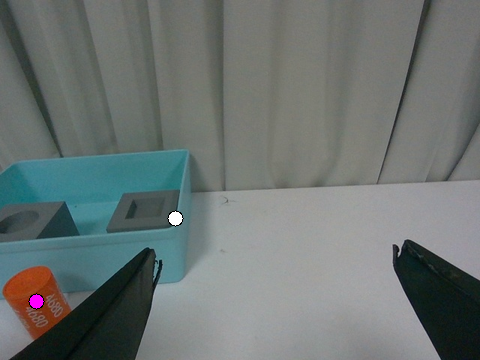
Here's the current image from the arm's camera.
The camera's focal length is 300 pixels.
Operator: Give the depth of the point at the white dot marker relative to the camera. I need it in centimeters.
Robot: approximately 38.5 centimetres
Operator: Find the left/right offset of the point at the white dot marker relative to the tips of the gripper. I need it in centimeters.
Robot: 9.2 centimetres left
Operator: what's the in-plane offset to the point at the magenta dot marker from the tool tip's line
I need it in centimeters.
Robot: 22.6 centimetres left / 19.7 centimetres down
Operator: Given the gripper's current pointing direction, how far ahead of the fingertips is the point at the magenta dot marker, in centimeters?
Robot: approximately 13.4 centimetres
